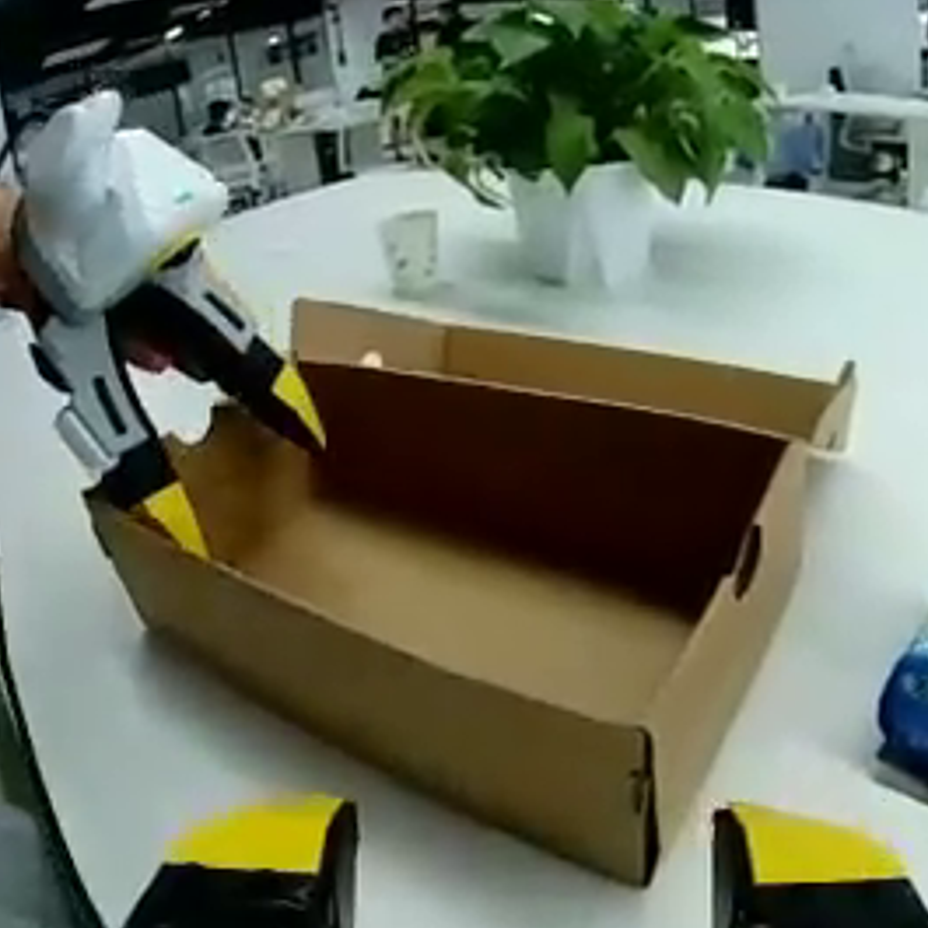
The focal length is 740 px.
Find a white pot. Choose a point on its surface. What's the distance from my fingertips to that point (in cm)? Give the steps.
Where the fingertips would meet: pixel (595, 769), depth ≈ 12.8 cm
White pot: pixel (583, 232), depth ≈ 70.6 cm
Ahead = object depth - fingertip depth = 70.6 - 12.8 = 57.8 cm
Right of the fingertips ≈ 3.8 cm
Down from the fingertips ≈ -28.7 cm
Total distance = √(ahead² + right² + down²) = √(57.8² + 3.8² + (-28.7)²) = 64.6 cm
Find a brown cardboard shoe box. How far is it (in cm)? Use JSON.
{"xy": [513, 597], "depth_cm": 34.7}
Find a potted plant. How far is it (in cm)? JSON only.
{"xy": [583, 110], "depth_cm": 60.2}
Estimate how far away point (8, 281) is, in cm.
25.5
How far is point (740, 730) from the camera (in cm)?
26.8
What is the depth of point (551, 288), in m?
0.752
